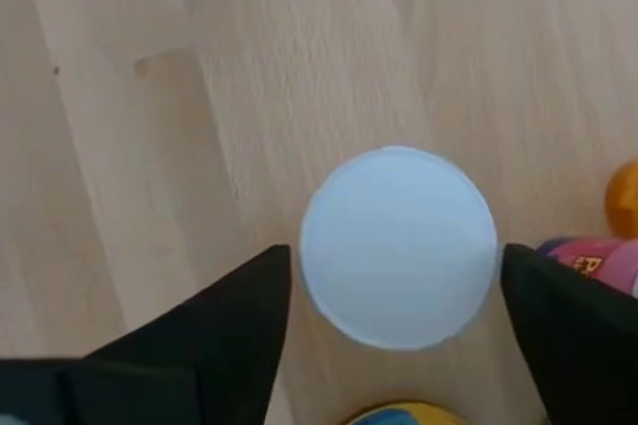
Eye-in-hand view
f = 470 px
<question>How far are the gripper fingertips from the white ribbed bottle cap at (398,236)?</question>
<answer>12 mm</answer>
